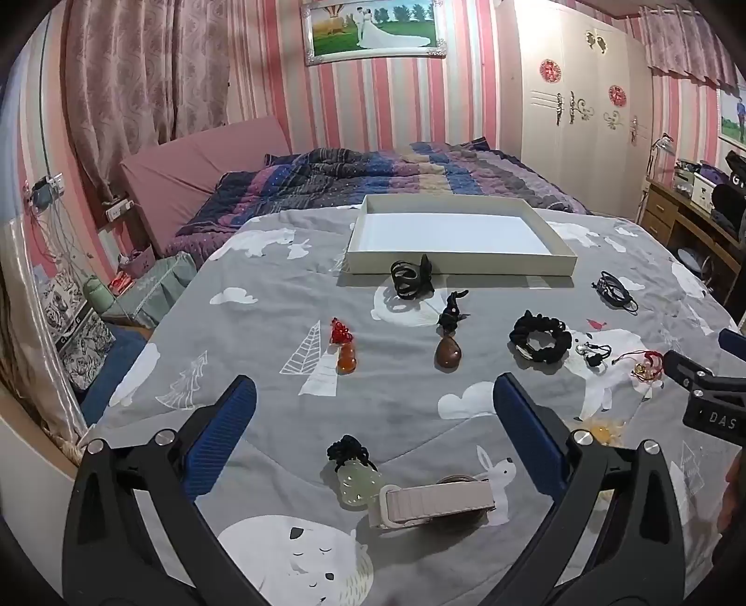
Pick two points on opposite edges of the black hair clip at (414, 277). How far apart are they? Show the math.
True size ≈ 4.7 cm
Edge pixels: (393, 283), (431, 273)
Size in pixels = √((431 - 393)² + (283 - 273)²) = 39 px
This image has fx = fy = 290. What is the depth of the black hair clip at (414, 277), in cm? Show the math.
Distance from the camera = focal length × true size / size in pixels = 290 × 4.7 / 39 = 34.9 cm
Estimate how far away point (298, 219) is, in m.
0.565
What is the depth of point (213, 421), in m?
0.072
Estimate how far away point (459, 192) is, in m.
1.295
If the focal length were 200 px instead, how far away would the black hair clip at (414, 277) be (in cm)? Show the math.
Distance from the camera = focal length × true size / size in pixels = 200 × 4.7 / 39 = 24.1 cm
